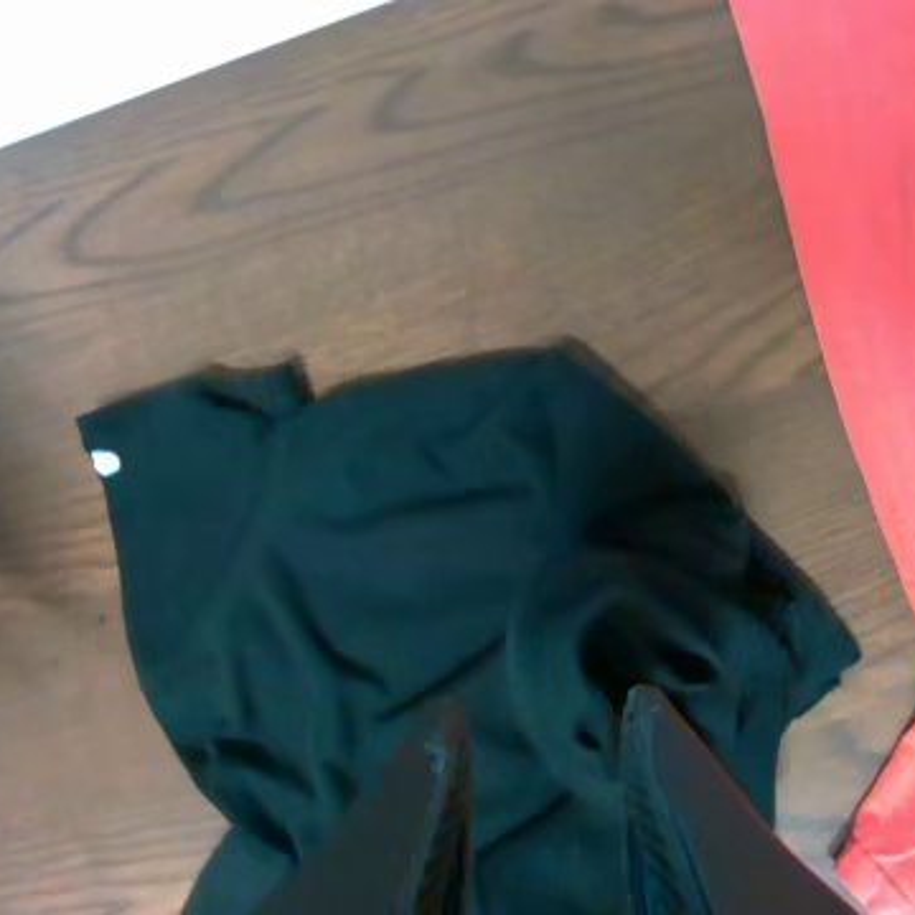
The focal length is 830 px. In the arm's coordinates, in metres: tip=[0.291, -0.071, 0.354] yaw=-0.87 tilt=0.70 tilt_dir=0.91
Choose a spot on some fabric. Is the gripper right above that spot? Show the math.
Fabric: pixel (420, 542)
Spot straight below the gripper: (660, 690)
Gap right in the image ≈ -0.138 m
Gap up in the image ≈ 0.082 m
Image right, in the arm's axes = (cos(yaw), sin(yaw)) = (cos(-0.87), sin(-0.87)) = (0.645, -0.764)
Image up, in the arm's axes = (-sin(yaw), cos(yaw)) = (0.764, 0.645)
Move = gap right · image right + gap up · image up = -0.138 · (0.645, -0.764) + 0.082 · (0.764, 0.645) = (-0.026, 0.158) m
Goal = tip + move = (0.291, -0.071) + (-0.026, 0.158) = (0.265, 0.087) m
Distance to move = √((-0.026)² + 0.158²) = 0.160 m
Lined up (within 0.02 m)? 0.160 ≥ 0.02, so no
